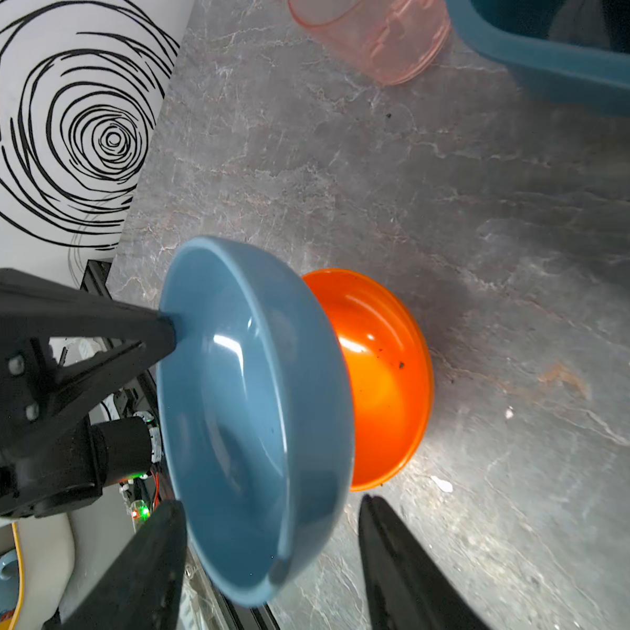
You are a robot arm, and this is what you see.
[INFO] gripper advance to level with the orange bowl seen at column 384, row 346: 10.0 cm
[INFO] in-plane offset from the tool axis to the pink tumbler seen at column 388, row 35: 6.6 cm right, 12.6 cm up
[INFO] finger-to-blue bowl seen at column 234, row 460 gap: 7.8 cm
[INFO] the orange bowl seen at column 384, row 346 lateral side vs the fingertips: Right
